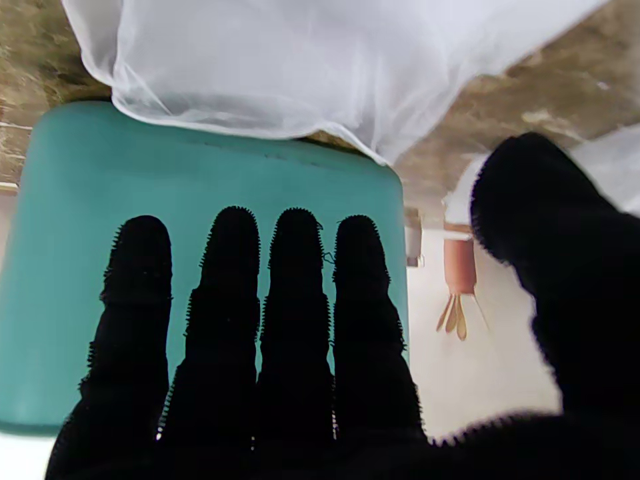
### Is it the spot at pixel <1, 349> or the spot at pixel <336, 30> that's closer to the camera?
spot at pixel <336, 30>

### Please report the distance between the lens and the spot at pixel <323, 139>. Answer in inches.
8.6

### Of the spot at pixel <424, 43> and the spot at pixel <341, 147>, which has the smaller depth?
spot at pixel <424, 43>

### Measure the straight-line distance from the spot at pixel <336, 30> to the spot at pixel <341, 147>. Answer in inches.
4.5

